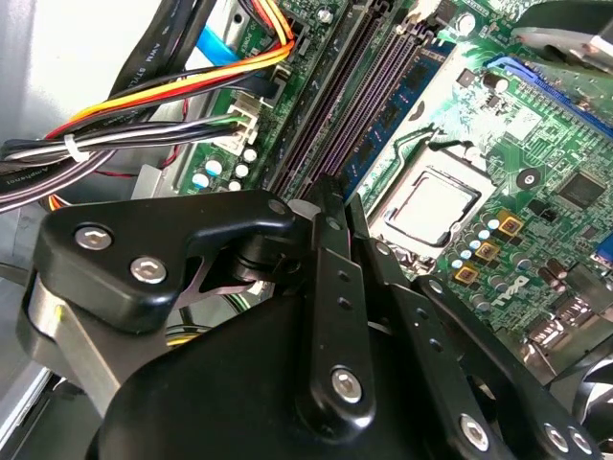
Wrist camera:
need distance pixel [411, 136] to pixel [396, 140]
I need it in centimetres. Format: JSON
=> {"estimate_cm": 0.7}
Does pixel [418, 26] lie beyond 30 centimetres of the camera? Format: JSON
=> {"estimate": false}
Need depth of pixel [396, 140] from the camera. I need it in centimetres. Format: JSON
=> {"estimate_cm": 18.0}
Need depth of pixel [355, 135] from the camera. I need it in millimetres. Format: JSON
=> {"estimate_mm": 174}
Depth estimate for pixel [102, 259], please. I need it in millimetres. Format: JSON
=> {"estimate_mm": 70}
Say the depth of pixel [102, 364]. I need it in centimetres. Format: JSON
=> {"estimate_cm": 6.5}
